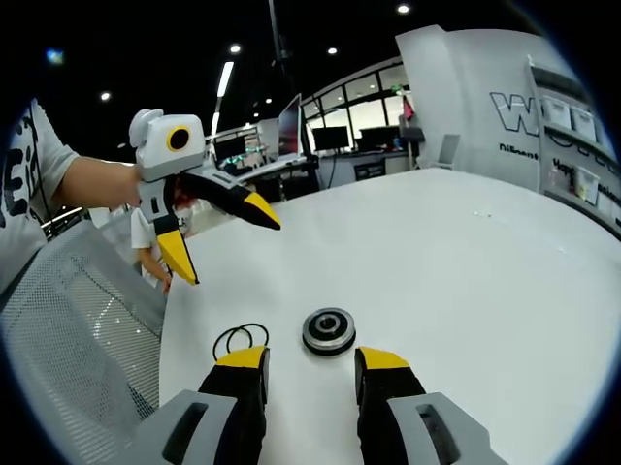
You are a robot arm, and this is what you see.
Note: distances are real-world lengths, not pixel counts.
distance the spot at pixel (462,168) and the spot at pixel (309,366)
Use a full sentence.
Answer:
The direct distance between the spot at pixel (462,168) and the spot at pixel (309,366) works out to 2147 mm.
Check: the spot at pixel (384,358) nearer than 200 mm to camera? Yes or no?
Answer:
yes
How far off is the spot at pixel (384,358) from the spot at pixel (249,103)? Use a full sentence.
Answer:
The spot at pixel (249,103) and the spot at pixel (384,358) are 4718 mm apart.
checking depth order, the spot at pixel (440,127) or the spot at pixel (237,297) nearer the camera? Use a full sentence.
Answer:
From the camera's viewpoint, the closer of the spot at pixel (440,127) and the spot at pixel (237,297) is the spot at pixel (237,297).
